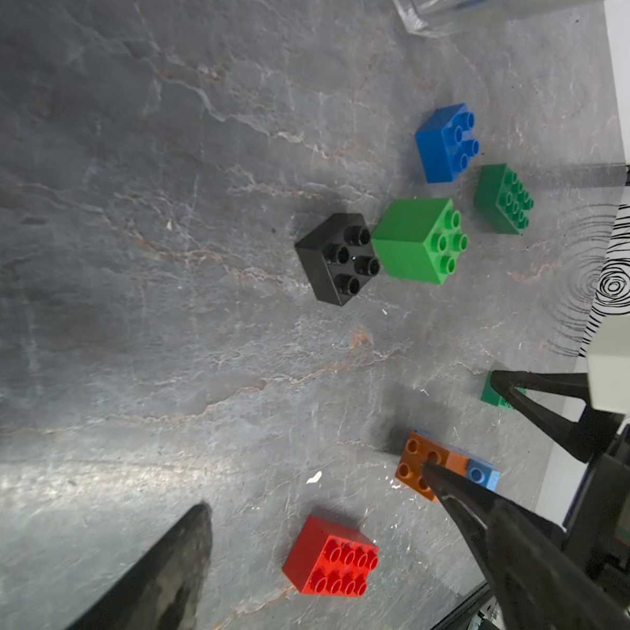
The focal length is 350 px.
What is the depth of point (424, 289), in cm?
25.7
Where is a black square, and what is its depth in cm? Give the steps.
Position in the image: (338, 256)
Endpoints: (306, 273), (372, 244)
Size in the image = √((372 - 306)² + (273 - 244)²) = 72 px
True size ≈ 3.5 cm
Distance from the camera = focal length × true size / size in the image = 350 × 3.5 / 72 = 17.0 cm
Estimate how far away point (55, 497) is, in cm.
12.0
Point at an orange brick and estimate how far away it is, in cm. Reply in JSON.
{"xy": [422, 449], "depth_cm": 24.8}
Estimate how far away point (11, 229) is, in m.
0.10
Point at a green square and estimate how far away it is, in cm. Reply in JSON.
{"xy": [419, 239], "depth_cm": 18.2}
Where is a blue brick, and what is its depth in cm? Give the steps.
Position in the image: (447, 143)
Endpoints: (439, 108), (457, 176)
Size in the image = √((457 - 439)² + (176 - 108)²) = 70 px
True size ≈ 4.1 cm
Distance from the camera = focal length × true size / size in the image = 350 × 4.1 / 70 = 20.5 cm
